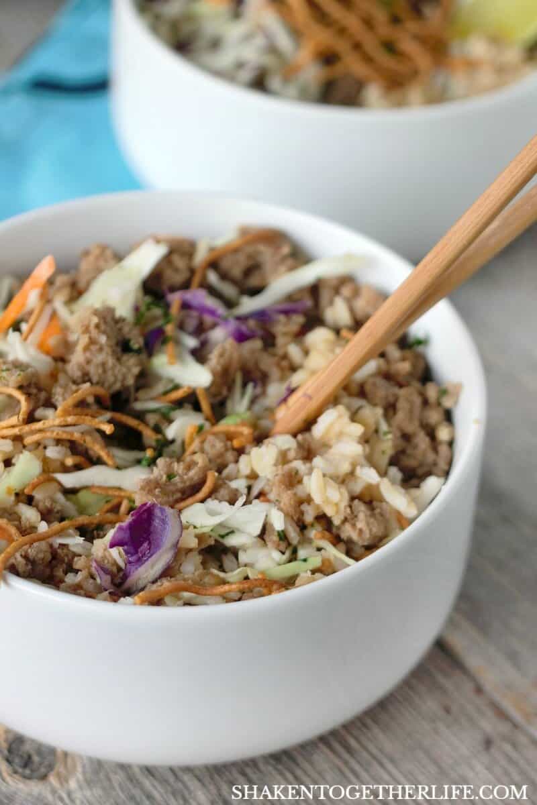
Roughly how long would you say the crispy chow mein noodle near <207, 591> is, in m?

About 0.04 m

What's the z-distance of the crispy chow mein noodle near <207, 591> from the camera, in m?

About 0.40 m

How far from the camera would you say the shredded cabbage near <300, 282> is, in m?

About 0.48 m

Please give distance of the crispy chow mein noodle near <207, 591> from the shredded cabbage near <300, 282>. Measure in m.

About 0.12 m

